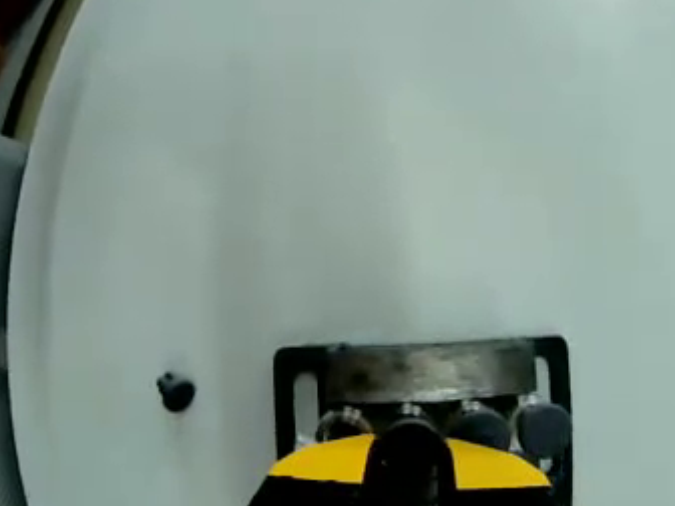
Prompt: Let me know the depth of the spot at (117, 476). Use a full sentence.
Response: The camera sees the spot at (117, 476) at a depth of 19.3 cm.

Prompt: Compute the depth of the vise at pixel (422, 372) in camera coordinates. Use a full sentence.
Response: The distance between the lens and the vise at pixel (422, 372) is 14.8 cm.

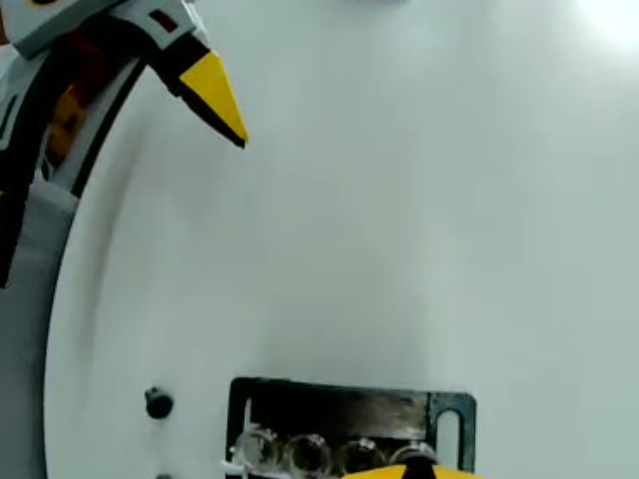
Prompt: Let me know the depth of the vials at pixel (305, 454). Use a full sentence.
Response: The camera sees the vials at pixel (305, 454) at a depth of 13.3 cm.

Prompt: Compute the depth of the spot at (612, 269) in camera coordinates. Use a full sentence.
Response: The distance between the lens and the spot at (612, 269) is 18.4 cm.

